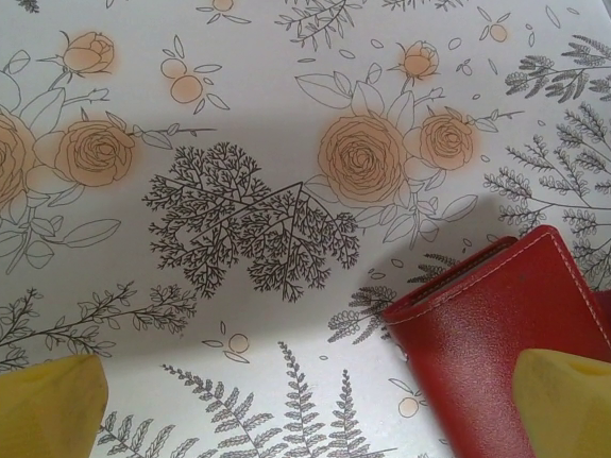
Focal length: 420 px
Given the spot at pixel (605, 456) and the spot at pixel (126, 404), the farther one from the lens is the spot at pixel (126, 404).
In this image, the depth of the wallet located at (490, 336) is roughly 0.151m.
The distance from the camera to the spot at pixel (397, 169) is 0.180m.
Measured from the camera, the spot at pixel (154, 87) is 0.162m away.
